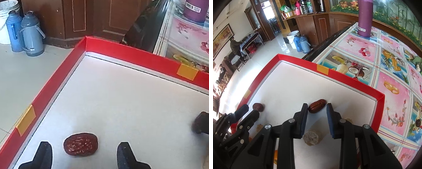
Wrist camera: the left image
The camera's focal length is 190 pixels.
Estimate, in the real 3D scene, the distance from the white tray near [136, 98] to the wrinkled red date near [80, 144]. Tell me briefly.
From the white tray near [136, 98] to the wrinkled red date near [80, 144] it is 86 mm.

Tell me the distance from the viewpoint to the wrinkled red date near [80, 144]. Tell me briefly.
The wrinkled red date near [80, 144] lies at roughly 146 mm from the camera.

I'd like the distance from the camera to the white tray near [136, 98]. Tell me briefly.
The white tray near [136, 98] appears at a camera distance of 205 mm.

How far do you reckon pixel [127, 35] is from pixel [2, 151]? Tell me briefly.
The distance of pixel [127, 35] from pixel [2, 151] is about 299 mm.

